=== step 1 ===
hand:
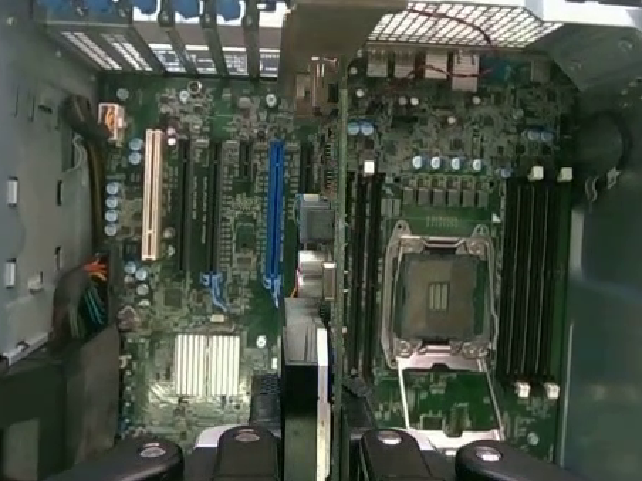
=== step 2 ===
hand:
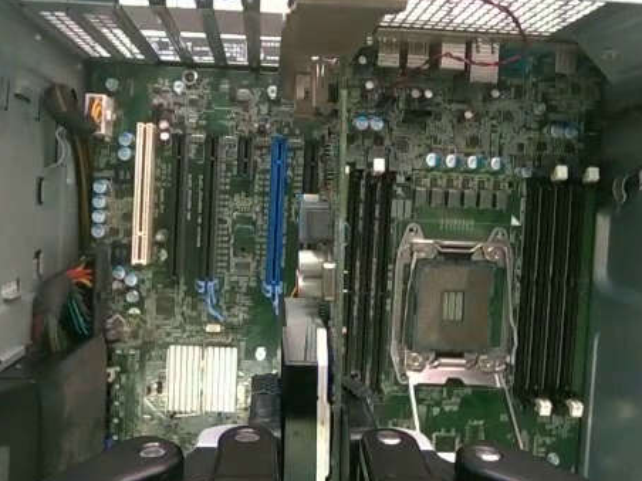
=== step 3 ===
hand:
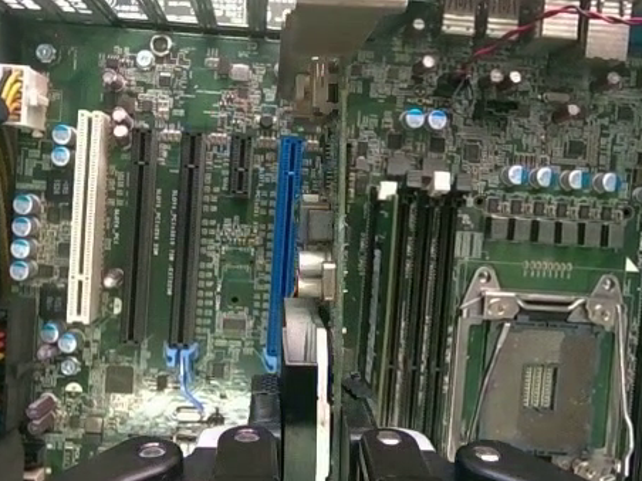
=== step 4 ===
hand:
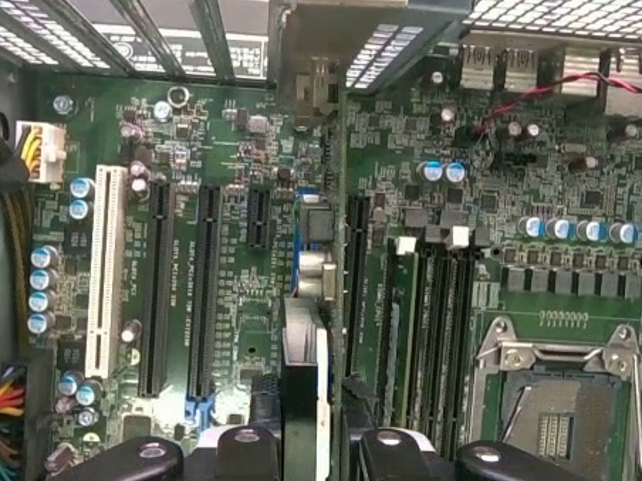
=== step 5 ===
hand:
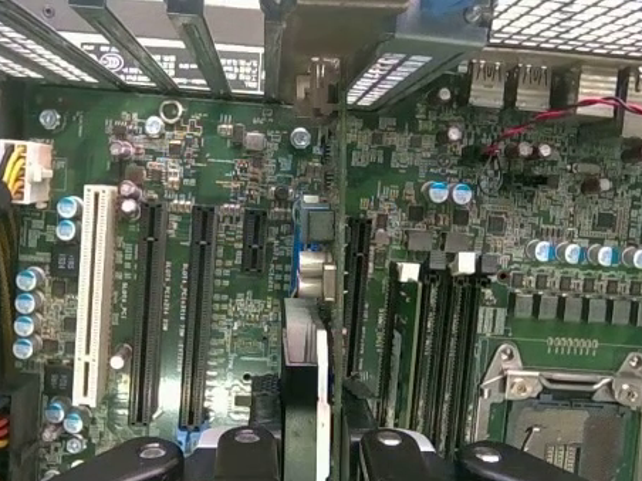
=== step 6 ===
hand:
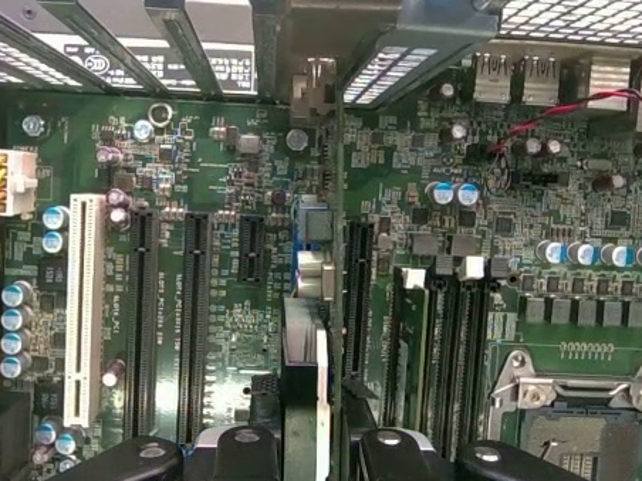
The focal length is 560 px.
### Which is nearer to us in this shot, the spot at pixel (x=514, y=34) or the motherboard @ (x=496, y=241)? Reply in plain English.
The spot at pixel (x=514, y=34) is closer.

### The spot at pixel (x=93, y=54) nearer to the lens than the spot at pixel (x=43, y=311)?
yes

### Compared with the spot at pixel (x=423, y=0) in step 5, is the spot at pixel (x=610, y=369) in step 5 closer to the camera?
no

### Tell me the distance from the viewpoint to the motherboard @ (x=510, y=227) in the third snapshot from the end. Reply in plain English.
The depth is 247 mm.

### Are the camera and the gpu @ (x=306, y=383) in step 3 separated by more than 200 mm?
no

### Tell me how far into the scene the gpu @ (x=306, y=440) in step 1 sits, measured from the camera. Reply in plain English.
Maybe 126 mm.

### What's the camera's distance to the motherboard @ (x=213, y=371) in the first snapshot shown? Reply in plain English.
The camera is 378 mm from the motherboard @ (x=213, y=371) in the first snapshot shown.

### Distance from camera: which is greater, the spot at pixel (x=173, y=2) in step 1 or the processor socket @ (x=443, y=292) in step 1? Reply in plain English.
The more distant is the processor socket @ (x=443, y=292) in step 1.

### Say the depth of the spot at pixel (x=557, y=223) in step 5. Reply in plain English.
Maybe 237 mm.

